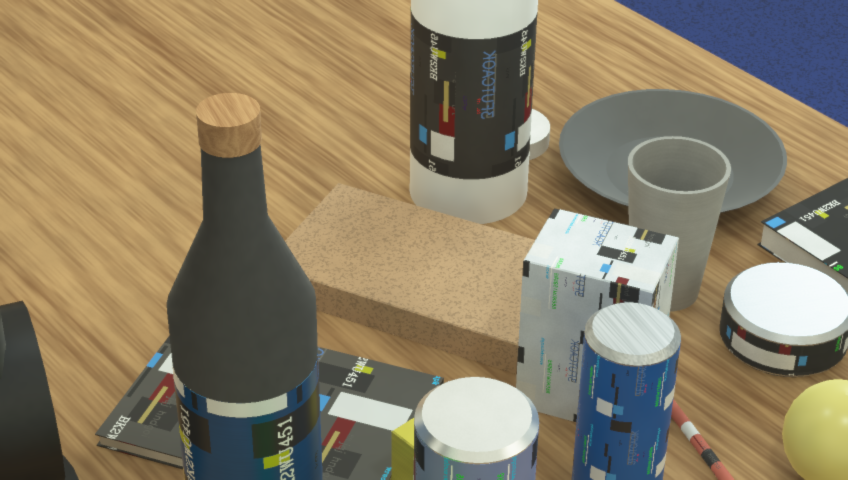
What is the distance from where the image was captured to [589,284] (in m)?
1.00

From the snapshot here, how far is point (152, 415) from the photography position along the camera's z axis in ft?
3.46

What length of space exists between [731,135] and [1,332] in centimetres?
64.5

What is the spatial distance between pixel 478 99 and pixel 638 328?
0.955 feet

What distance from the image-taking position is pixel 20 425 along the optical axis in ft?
2.89

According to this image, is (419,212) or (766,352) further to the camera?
(419,212)

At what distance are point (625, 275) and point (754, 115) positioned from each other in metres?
0.36

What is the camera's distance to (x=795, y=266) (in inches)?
44.98

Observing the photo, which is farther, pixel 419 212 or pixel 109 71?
pixel 109 71

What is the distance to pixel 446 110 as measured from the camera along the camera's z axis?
118.2cm

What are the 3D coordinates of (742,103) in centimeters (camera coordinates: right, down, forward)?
(25.8, -11.0, 137.3)

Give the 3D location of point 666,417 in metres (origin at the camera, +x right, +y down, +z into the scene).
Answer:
(0.136, 0.100, 0.952)

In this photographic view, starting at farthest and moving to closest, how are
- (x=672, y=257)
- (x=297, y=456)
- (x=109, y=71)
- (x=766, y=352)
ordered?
(x=109, y=71) → (x=766, y=352) → (x=672, y=257) → (x=297, y=456)

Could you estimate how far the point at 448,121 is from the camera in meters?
1.19

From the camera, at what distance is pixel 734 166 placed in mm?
1291

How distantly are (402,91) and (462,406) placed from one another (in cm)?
52.8

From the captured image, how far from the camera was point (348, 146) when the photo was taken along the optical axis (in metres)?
1.32
